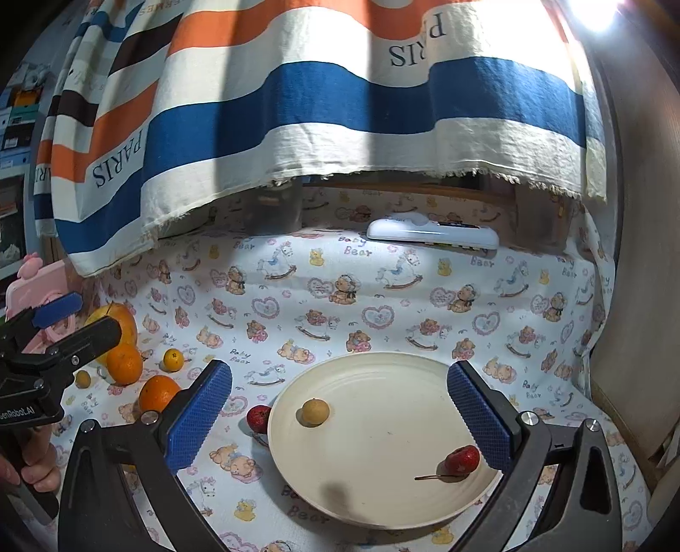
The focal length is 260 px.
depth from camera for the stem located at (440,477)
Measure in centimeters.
14.4 centimeters
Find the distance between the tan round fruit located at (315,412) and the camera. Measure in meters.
0.199 meters
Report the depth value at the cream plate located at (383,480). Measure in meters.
0.149 meters
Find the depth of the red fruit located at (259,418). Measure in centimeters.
18.9 centimeters
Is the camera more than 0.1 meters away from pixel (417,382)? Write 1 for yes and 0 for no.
1
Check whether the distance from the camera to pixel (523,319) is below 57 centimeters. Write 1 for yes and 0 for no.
1
